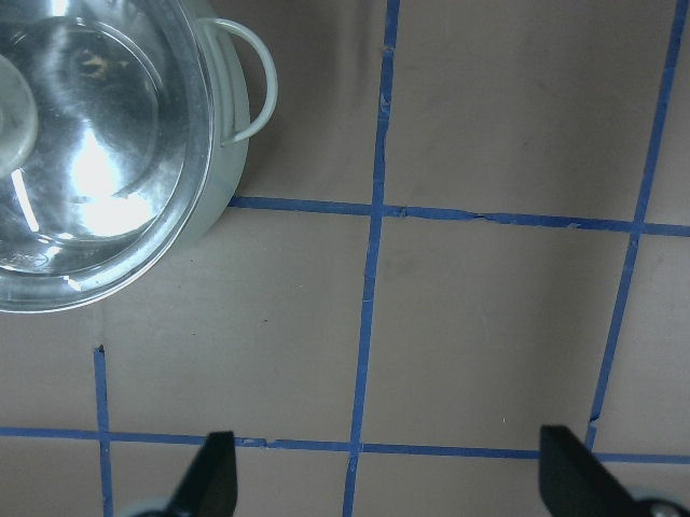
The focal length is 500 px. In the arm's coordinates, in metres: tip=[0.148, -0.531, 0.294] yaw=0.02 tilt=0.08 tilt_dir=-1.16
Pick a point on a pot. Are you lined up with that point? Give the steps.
Pot: at (127, 128)
Spot straight below the gripper: (351, 262)
Error right in the image ≈ -0.164 m
Error up in the image ≈ 0.116 m
Image right, in the arm's axes = (cos(yaw), sin(yaw)) = (cos(0.02), sin(0.02)) = (1.000, 0.020)
Image up, in the arm's axes = (-sin(yaw), cos(yaw)) = (-0.020, 1.000)
Move = error right × image right + error up × image up = -0.164 × (1.000, 0.020) + 0.116 × (-0.020, 1.000) = (-0.166, 0.113) m
Goal = tip + move = (0.148, -0.531) + (-0.166, 0.113) = (-0.018, -0.418) m
Distance to move = √((-0.166)² + 0.113²) = 0.201 m
Lined up (within 0.02 m)? 0.201 ≥ 0.02, so no
